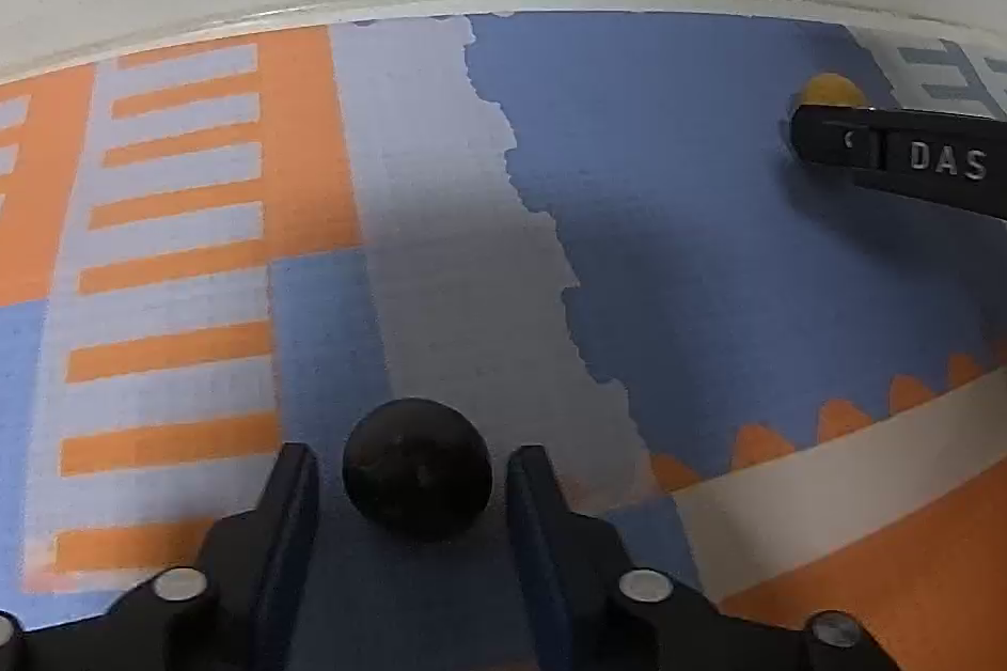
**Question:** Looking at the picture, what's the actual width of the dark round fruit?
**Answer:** approximately 27mm

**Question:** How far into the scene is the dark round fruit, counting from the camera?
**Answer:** approximately 110mm

